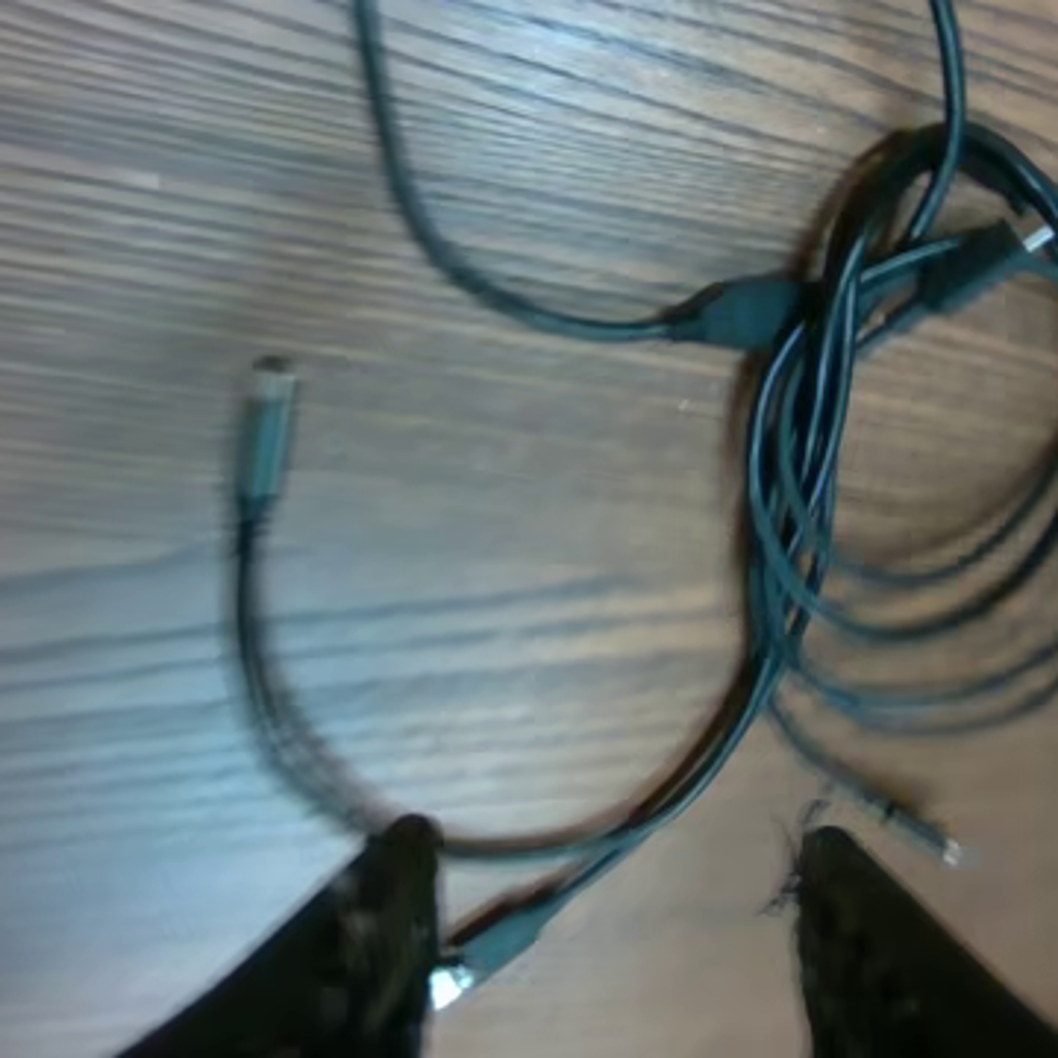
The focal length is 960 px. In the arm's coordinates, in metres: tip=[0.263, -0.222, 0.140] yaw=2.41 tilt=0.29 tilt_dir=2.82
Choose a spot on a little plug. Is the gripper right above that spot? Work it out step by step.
Little plug: at (271, 383)
Spot straight below the gripper: (462, 467)
Offset right in the picture ≈ -0.042 m
Offset up in the picture ≈ 0.023 m
Picture right, in the arm's axes = (cos(yaw), sin(yaw)) = (cos(2.41), sin(2.41)) = (-0.744, 0.668)
Picture up, in the arm's axes = (-sin(yaw), cos(yaw)) = (-0.668, -0.744)
Move = offset right × picture right + offset up × picture up = -0.042 × (-0.744, 0.668) + 0.023 × (-0.668, -0.744) = (0.016, -0.045) m
Target = tip + move = (0.263, -0.222) + (0.016, -0.045) = (0.279, -0.267) m
Length of the move = √(0.016² + (-0.045)²) = 0.048 m
Lined up (within 0.02 m)? 0.048 ≥ 0.02, so no
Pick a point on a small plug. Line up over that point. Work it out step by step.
Small plug: at (474, 965)
Spot straight below the gripper: (462, 467)
Offset right in the picture ≈ -0.005 m
Offset up in the picture ≈ -0.153 m
Picture right, in the arm's axes = (cos(yaw), sin(yaw)) = (cos(2.41), sin(2.41)) = (-0.744, 0.668)
Picture up, in the arm's axes = (-sin(yaw), cos(yaw)) = (-0.668, -0.744)
Move = offset right × picture right + offset up × picture up = -0.005 × (-0.744, 0.668) + (-0.153) × (-0.668, -0.744) = (0.106, 0.110) m
Target = tip + move = (0.263, -0.222) + (0.106, 0.110) = (0.369, -0.112) m
Length of the move = √(0.106² + 0.110²) = 0.153 m
Lined up before moving (within 0.02 m)? 0.153 ≥ 0.02, so no
